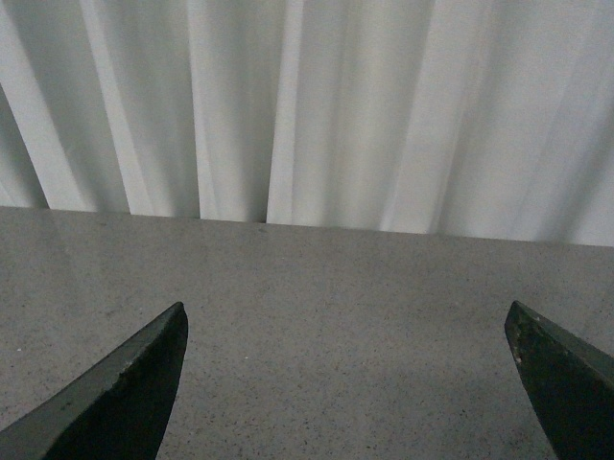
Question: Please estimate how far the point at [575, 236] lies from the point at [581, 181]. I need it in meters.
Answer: ~0.104 meters

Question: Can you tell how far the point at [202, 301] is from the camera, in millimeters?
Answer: ~516 millimeters

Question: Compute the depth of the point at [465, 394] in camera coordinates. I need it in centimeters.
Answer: ~40.3 centimeters

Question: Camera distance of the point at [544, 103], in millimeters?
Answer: ~538 millimeters

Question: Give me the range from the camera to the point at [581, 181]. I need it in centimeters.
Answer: ~61.7 centimeters

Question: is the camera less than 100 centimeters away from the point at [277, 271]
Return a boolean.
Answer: true

